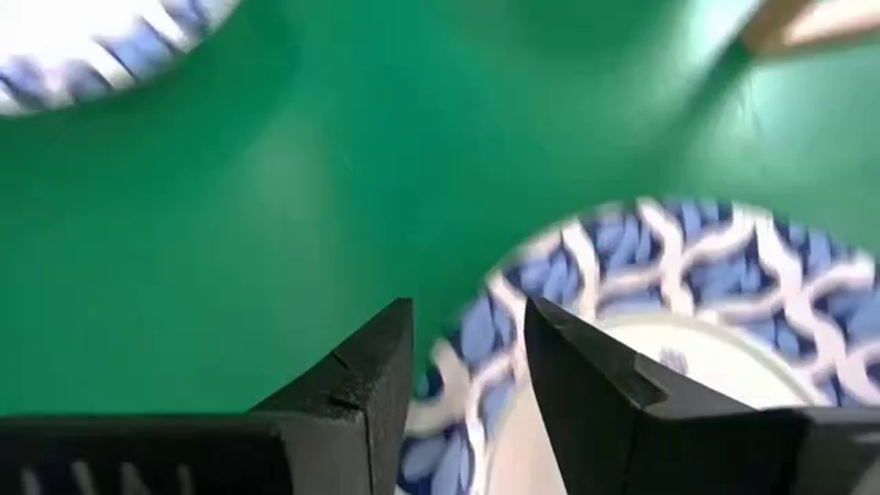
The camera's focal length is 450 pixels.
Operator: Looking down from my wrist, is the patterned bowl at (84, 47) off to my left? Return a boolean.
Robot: true
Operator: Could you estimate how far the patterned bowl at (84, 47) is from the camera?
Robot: approx. 5.8 inches
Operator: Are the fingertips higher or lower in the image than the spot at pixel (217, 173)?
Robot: lower
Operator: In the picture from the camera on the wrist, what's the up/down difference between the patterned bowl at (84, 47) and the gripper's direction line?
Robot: 2.6 inches up
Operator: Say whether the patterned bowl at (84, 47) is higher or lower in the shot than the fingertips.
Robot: higher
